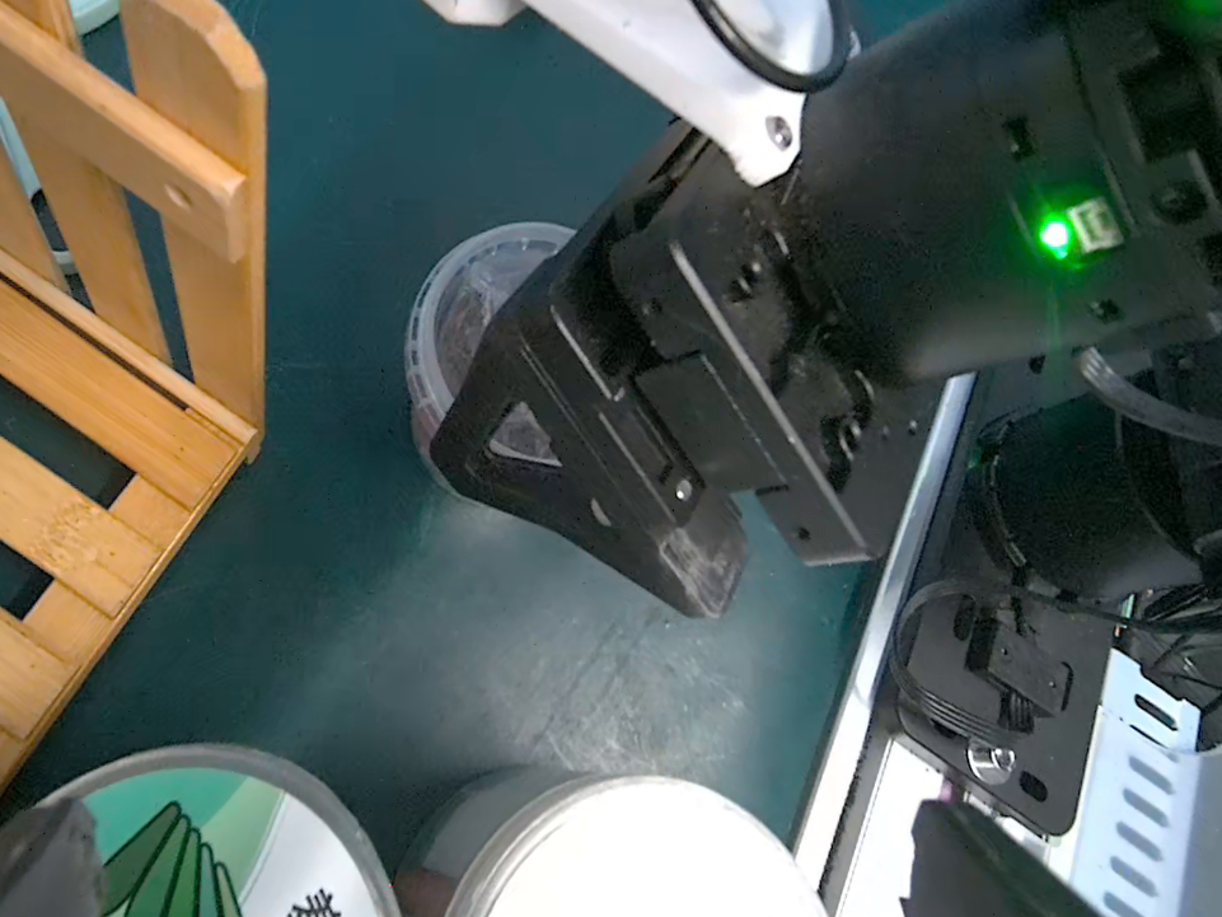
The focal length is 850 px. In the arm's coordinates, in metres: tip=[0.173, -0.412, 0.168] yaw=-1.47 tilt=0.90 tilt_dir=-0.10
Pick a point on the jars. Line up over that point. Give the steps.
Jars: pixel (219, 892)
Going straight down, the gripper lands at: (362, 769)
Gap right in the picture ~ -0.032 m
Gap up in the picture ~ -0.015 m
Picture right, in the arm's axes = (cos(yaw), sin(yaw)) = (cos(-1.47), sin(-1.47)) = (0.101, -0.995)
Picture up, in the arm's axes = (-sin(yaw), cos(yaw)) = (0.995, 0.101)
Move = gap right * picture right + gap up * picture up = -0.032 * (0.101, -0.995) + (-0.015) * (0.995, 0.101) = (-0.018, 0.030) m
Goal = tip + move = (0.173, -0.412) + (-0.018, 0.030) = (0.155, -0.382) m
Distance to move = sqrt((-0.018)**2 + 0.030**2) = 0.035 m
Already lined up (within 0.02 m)? 0.035 >= 0.02, so no
